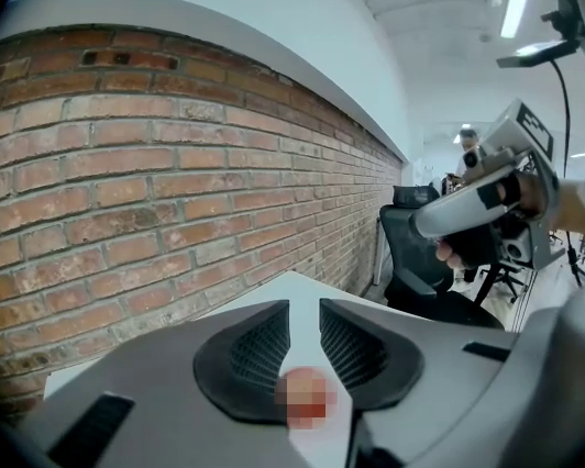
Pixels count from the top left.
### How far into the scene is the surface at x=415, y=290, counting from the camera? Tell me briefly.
Depth: 45.1 cm.

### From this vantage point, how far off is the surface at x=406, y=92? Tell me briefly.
About 167.5 cm.

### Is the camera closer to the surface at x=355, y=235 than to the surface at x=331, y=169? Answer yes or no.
No

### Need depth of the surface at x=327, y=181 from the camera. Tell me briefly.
71.3 cm, roughly.

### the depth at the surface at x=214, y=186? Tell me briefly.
37.4 cm, roughly.

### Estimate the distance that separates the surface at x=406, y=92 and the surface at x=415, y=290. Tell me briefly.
Somewhere around 297.3 cm.

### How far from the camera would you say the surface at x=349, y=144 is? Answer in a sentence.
I'd say 82.0 cm.

